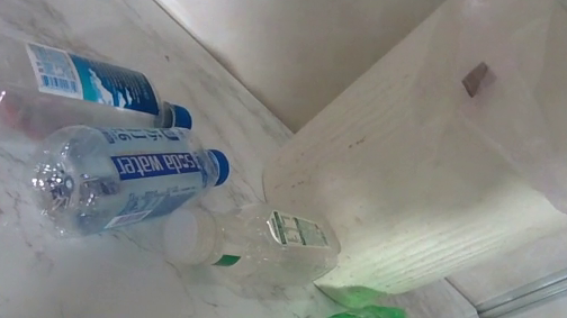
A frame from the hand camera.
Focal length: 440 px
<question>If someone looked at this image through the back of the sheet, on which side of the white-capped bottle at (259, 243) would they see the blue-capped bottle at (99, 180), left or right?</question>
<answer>right</answer>
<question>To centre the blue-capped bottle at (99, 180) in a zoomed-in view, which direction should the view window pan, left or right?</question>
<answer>left</answer>
